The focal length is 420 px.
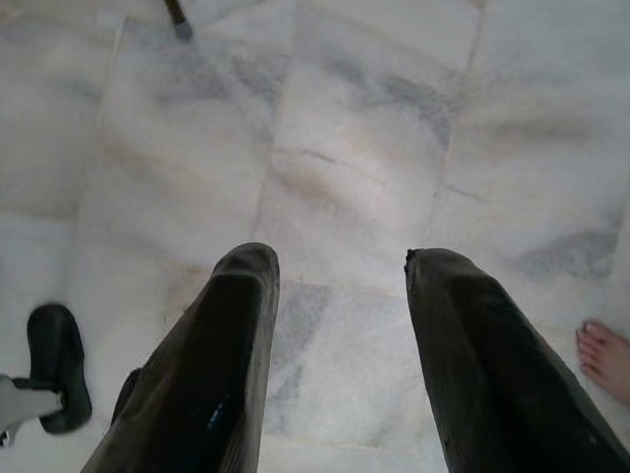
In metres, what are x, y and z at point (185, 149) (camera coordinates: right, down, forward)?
(-0.200, -0.135, 0.642)

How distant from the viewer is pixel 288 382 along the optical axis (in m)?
0.648

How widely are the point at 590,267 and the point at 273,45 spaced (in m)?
0.625

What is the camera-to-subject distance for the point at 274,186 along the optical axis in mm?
648

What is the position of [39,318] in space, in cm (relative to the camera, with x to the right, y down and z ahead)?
(-40.9, 12.2, 61.9)

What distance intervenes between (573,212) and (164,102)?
677 mm

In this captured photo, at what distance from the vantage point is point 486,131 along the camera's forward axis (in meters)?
0.666

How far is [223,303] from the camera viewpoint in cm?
6.8

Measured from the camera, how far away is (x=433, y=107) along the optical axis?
0.661 m

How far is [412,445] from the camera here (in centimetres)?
65.8

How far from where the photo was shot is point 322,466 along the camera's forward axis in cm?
65.2

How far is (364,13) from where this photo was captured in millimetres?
654

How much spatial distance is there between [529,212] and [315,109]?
0.384 m

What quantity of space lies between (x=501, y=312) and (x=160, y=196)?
0.636 meters

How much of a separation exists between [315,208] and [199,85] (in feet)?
0.858

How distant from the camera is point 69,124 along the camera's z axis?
2.074 feet

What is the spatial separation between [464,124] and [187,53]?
450 mm

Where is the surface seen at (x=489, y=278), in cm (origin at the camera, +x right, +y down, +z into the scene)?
(3.1, 0.8, 7.5)
